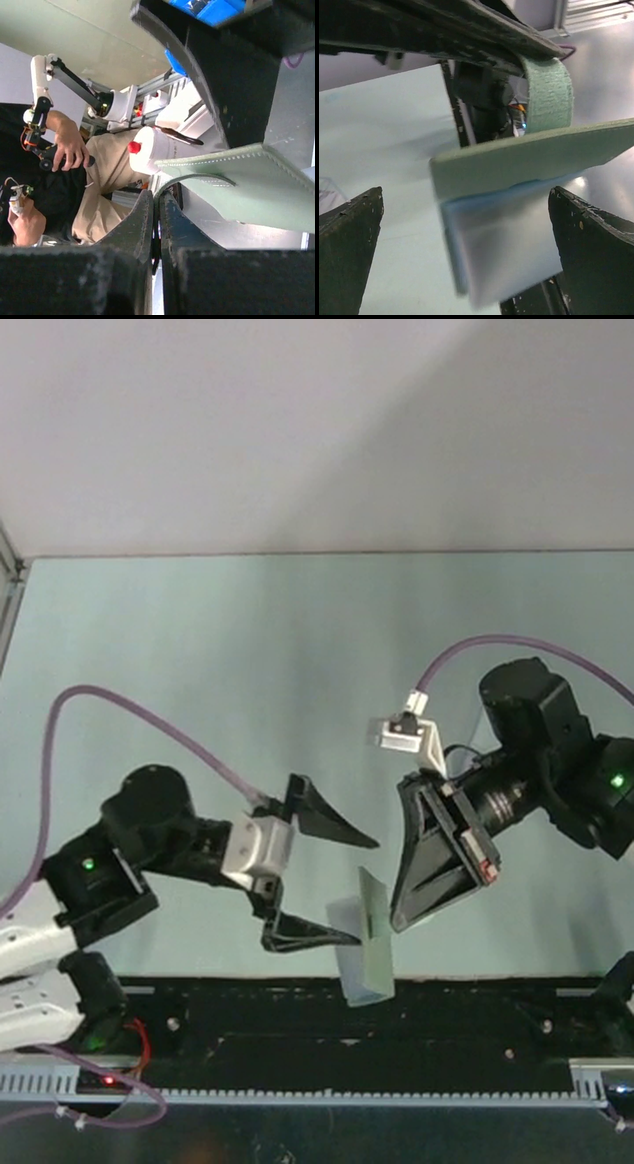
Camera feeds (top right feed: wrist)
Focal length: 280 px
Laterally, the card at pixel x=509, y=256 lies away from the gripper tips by 3 cm to the right.
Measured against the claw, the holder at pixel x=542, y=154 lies right.
